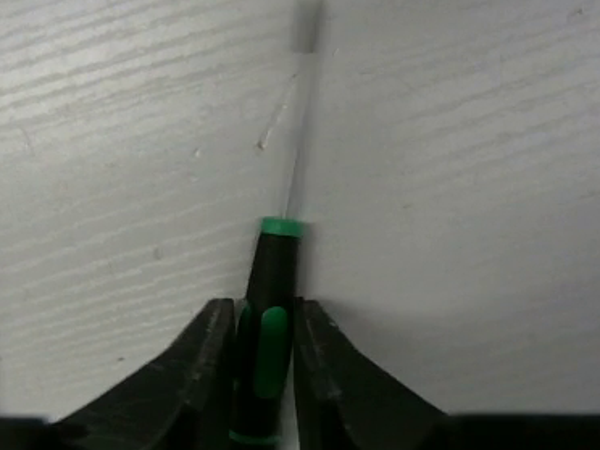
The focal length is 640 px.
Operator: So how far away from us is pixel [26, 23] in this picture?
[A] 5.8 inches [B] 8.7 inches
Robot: A
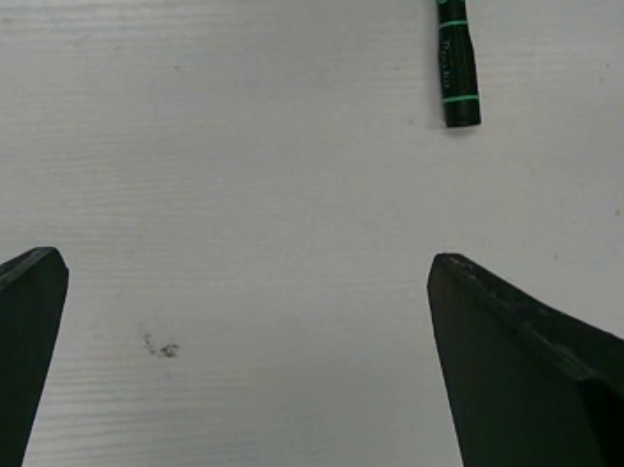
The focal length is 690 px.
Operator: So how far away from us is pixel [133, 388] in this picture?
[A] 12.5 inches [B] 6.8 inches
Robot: A
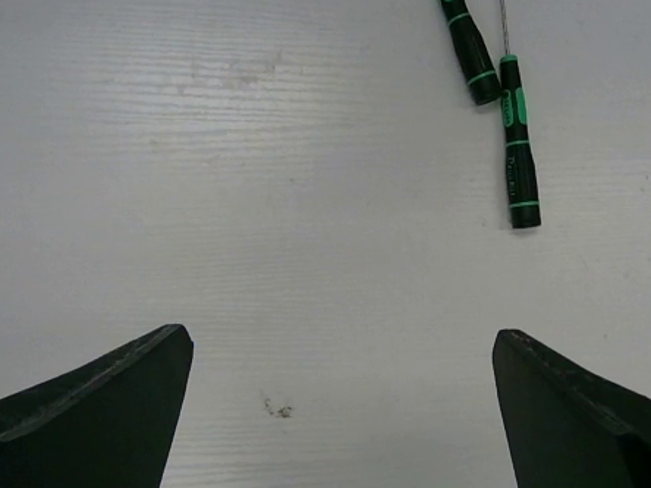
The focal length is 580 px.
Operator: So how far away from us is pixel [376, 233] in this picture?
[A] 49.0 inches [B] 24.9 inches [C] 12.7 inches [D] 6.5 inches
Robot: C
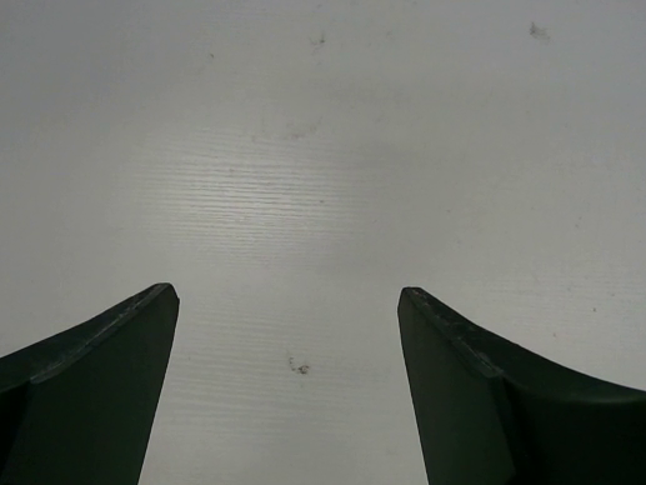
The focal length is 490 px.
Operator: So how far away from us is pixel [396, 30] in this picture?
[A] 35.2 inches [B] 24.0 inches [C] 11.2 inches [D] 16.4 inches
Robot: D
